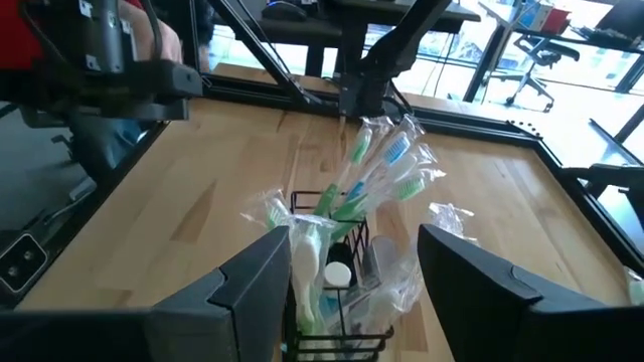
> Which lies at the greater depth: the spot at pixel (245, 19) or the spot at pixel (92, 299)?
The spot at pixel (245, 19)
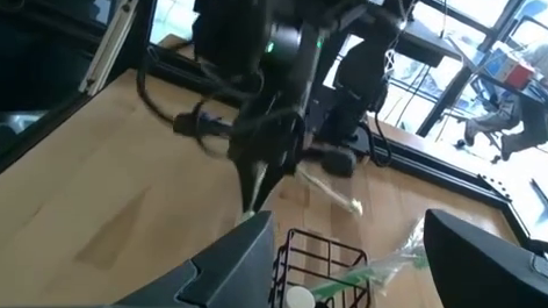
> Which lies at the greater depth: the spot at pixel (163, 128) or the spot at pixel (475, 165)?
The spot at pixel (475, 165)
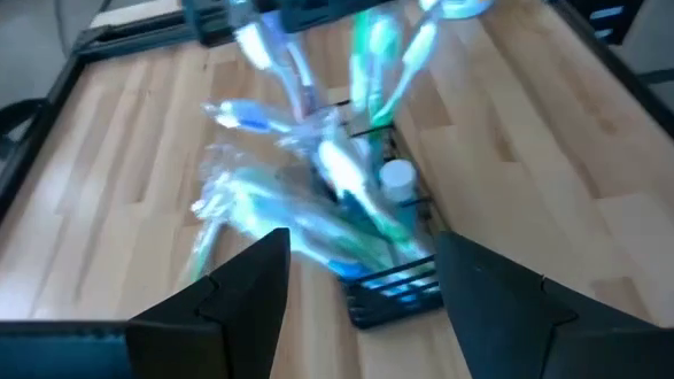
> Which lies at the greater depth: the spot at pixel (87, 142) or the spot at pixel (377, 293)?
The spot at pixel (87, 142)
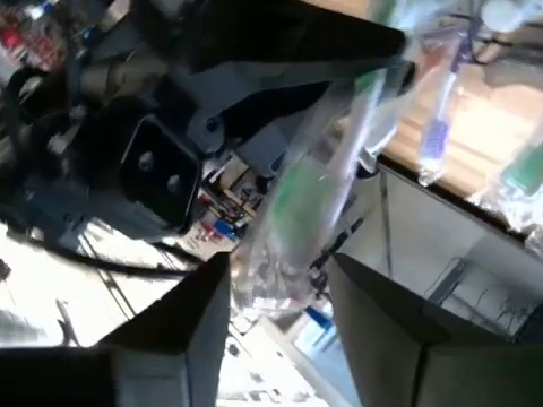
> Which lies at the greater depth: the spot at pixel (425, 225) or the spot at pixel (394, 375)?
The spot at pixel (425, 225)
